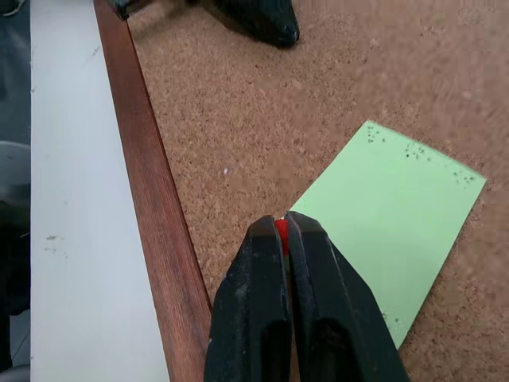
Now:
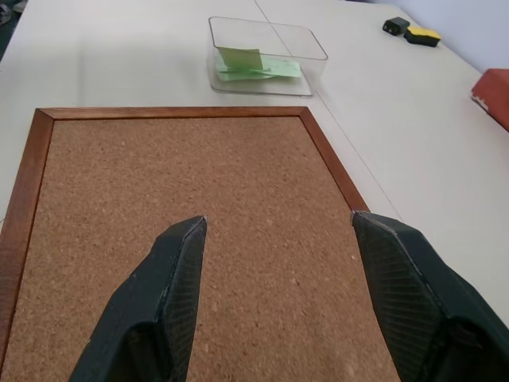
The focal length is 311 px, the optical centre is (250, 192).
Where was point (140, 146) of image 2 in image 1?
out of view
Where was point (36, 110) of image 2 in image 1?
out of view
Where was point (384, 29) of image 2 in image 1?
out of view
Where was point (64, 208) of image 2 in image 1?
[155, 13]
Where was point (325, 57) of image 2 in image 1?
out of view
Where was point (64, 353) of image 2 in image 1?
[219, 114]
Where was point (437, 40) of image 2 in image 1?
out of view
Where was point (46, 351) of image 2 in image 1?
[199, 116]
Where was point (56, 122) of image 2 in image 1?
out of view
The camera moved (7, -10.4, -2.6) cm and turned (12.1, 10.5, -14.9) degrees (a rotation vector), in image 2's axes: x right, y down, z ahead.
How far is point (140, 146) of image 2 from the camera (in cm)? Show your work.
Match in image 1: out of view, so can't triangulate
Depth ≈ 29.4 cm
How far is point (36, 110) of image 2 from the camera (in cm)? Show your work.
Match in image 1: out of view, so can't triangulate
Depth ≈ 30.4 cm
